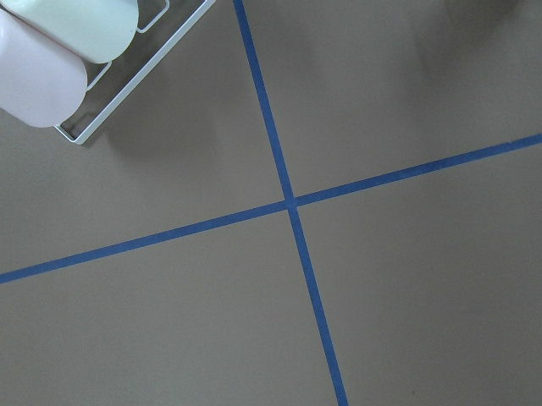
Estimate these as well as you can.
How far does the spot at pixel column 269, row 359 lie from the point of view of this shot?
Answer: Depth: 41.2 cm.
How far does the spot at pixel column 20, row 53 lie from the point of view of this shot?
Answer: Depth: 28.5 cm.
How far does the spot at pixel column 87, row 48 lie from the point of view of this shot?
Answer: Depth: 32.6 cm.
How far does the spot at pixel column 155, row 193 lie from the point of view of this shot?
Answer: Depth: 42.3 cm.
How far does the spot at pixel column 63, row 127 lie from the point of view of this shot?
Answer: Depth: 42.7 cm.
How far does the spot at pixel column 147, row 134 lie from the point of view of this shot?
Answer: Depth: 42.5 cm.
